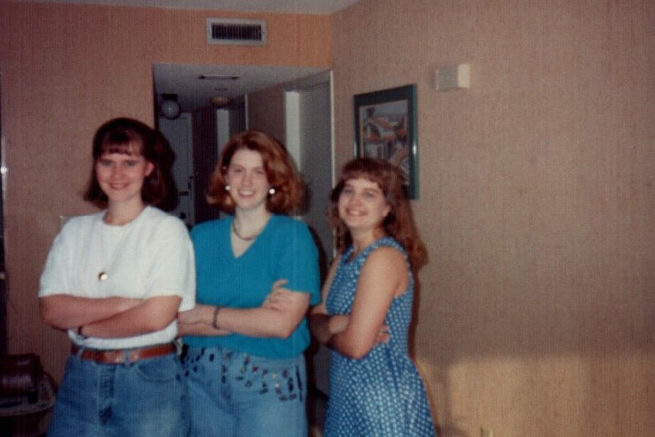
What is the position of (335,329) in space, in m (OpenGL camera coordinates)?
(0.02, -0.33, -1.88)

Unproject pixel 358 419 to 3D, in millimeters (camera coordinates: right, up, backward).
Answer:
(89, -574, -1823)

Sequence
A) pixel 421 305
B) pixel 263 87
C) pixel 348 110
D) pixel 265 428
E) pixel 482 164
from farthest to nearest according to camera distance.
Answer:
1. pixel 263 87
2. pixel 348 110
3. pixel 421 305
4. pixel 482 164
5. pixel 265 428

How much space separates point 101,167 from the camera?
1687 millimetres

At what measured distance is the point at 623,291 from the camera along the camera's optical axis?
7.16ft

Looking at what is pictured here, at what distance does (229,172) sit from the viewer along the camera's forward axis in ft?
6.02

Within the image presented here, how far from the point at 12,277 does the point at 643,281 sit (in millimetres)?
3128

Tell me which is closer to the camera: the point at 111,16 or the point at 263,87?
the point at 111,16

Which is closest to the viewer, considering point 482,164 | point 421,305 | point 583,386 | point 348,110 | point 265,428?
point 265,428

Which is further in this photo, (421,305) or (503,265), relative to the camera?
(421,305)

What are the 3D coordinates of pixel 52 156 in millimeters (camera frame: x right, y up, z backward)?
(-1535, 347, -3568)

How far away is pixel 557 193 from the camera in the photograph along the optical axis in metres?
2.43

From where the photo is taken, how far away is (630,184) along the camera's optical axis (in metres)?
2.16

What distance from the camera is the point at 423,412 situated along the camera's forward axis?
1.85 metres

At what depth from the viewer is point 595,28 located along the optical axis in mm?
2246

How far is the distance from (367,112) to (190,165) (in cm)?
422

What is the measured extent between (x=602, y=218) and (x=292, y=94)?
115 inches

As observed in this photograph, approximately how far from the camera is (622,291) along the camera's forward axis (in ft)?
7.18

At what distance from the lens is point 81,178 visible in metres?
3.62

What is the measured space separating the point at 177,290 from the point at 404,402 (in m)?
0.71

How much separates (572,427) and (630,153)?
3.45ft

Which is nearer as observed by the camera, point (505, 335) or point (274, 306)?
point (274, 306)

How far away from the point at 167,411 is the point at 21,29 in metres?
2.72
